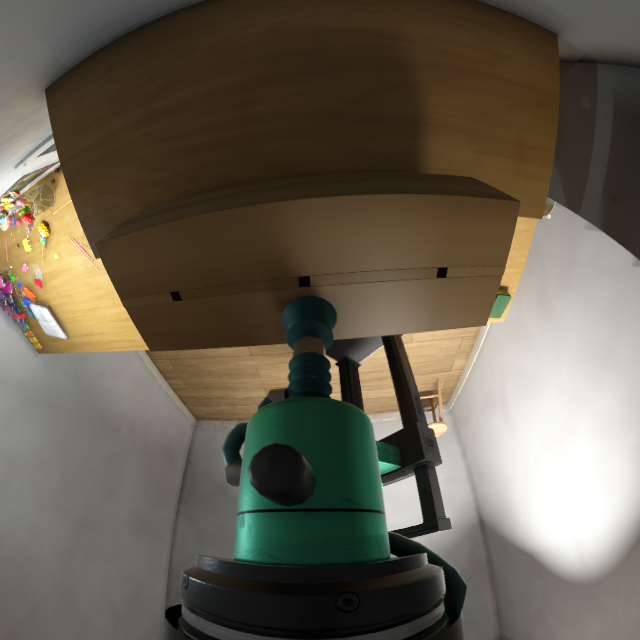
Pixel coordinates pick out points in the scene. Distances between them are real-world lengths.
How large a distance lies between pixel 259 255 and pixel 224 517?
2.666m

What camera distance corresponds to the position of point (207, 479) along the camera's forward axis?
86.51 inches

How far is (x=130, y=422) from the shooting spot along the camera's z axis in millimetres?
1662

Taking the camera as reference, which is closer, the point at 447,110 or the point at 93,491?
the point at 447,110

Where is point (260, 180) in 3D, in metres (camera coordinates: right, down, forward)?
(-0.039, -0.091, 0.162)

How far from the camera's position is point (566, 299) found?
97.7cm

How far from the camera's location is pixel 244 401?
8.008ft

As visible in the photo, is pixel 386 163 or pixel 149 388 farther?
pixel 149 388

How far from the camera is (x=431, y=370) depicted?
7.263 ft

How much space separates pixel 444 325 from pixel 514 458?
78.65 inches

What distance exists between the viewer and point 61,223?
21.37 inches

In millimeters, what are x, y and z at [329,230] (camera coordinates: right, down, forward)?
(4, -33, 99)

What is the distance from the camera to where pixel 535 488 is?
1.092 metres

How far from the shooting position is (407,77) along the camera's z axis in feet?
0.383

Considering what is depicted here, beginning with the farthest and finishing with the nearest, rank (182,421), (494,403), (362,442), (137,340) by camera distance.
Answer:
(182,421)
(494,403)
(137,340)
(362,442)

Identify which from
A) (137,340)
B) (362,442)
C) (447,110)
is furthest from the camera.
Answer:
(137,340)

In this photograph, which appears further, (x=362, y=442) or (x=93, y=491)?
(x=93, y=491)

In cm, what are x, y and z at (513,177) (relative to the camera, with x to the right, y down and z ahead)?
(14.7, -10.8, 15.4)

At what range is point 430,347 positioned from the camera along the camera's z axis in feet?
6.633

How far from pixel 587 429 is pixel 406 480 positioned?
165.7cm

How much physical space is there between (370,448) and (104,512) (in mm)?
2168

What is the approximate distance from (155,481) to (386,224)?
2.607m

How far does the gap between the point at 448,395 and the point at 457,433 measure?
404 millimetres
